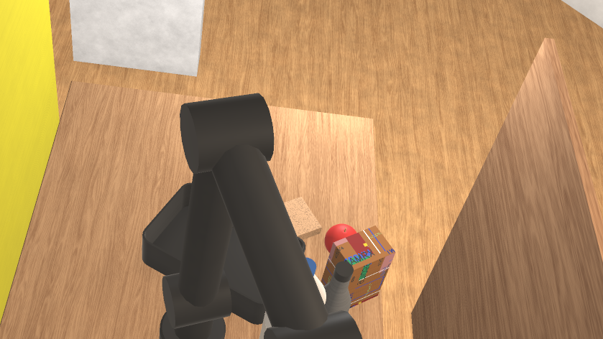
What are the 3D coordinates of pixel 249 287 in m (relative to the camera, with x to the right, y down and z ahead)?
(-0.098, 0.222, 1.574)

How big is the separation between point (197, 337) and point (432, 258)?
142.7 centimetres

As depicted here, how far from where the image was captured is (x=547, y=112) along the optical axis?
169.0 cm

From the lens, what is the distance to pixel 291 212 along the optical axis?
66.22 inches

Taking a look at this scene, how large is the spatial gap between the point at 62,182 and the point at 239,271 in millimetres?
405

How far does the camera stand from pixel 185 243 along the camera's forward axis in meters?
1.24

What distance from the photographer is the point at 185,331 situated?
141.8 centimetres

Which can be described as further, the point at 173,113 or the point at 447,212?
the point at 447,212

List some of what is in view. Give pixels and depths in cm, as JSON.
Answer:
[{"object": "box", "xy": [302, 218], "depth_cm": 167.7}]

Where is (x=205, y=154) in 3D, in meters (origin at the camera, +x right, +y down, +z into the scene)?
(-0.114, -0.017, 0.995)

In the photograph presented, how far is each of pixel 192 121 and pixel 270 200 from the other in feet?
0.43

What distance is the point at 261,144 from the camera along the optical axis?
101.8 cm

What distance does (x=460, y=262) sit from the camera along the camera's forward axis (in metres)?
2.14

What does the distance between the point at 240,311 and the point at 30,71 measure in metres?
0.62

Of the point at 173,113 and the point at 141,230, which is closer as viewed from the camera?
the point at 141,230

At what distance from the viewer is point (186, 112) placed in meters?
1.01

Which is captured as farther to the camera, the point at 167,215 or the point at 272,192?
the point at 167,215

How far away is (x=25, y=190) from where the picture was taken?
5.567 ft
